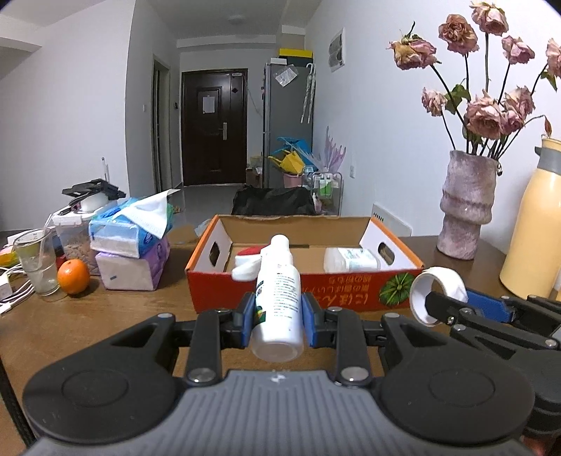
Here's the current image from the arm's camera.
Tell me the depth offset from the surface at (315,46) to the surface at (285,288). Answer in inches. -89.9 inches
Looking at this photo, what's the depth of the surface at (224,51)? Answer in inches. 146.3 inches
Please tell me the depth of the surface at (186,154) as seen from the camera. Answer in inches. 171.8 inches
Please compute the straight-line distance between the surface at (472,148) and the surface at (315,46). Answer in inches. 111.3 inches
